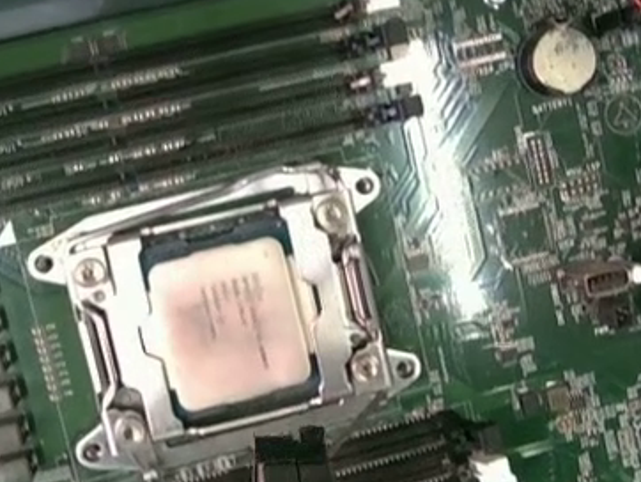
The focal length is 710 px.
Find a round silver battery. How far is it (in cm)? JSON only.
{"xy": [556, 59], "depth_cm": 20.5}
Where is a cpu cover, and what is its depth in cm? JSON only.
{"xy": [355, 287], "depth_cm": 20.1}
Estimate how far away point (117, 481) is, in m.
0.201
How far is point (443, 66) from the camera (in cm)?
20.8
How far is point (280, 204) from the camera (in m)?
0.198
